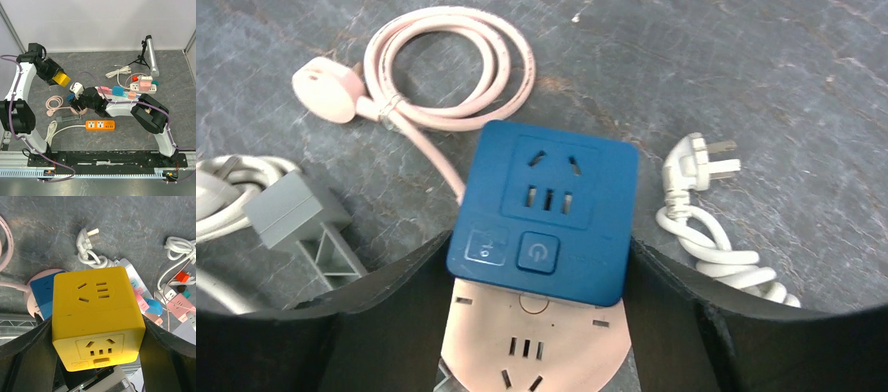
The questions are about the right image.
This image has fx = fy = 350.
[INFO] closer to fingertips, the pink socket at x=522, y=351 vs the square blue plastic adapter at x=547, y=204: The square blue plastic adapter
